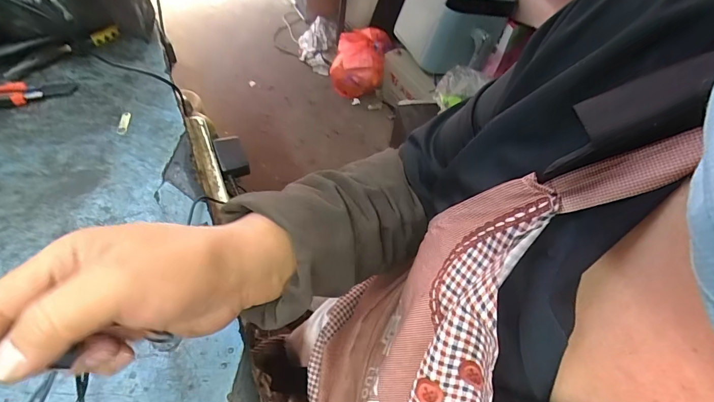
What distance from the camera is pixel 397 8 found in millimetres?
1747

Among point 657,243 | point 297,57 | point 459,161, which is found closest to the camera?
point 657,243

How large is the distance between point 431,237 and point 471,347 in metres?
0.108

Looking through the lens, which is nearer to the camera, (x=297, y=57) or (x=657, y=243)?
(x=657, y=243)

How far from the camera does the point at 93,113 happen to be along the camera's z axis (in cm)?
46.3

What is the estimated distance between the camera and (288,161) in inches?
59.43

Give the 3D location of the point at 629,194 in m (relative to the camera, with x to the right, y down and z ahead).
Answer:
(0.126, -0.003, 0.184)

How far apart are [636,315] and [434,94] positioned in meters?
1.298

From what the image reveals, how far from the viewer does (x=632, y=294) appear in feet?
0.598

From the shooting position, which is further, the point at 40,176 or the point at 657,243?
the point at 40,176

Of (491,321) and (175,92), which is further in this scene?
(175,92)

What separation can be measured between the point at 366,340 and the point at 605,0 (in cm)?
31.4

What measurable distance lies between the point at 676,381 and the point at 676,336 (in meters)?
0.018

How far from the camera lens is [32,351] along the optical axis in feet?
0.574

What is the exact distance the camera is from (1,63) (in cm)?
48.8

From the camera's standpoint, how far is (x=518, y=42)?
4.968 feet

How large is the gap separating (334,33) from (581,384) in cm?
214.0

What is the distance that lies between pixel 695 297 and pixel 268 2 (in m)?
2.437

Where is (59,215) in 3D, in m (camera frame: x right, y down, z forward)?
(-0.290, 0.014, 0.385)

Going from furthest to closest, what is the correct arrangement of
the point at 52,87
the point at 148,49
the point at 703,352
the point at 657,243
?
the point at 148,49 > the point at 52,87 > the point at 657,243 > the point at 703,352

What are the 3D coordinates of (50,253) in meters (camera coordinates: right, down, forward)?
(-0.163, 0.028, 0.210)

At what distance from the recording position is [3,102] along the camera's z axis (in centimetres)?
46.1

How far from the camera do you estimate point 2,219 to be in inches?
14.93
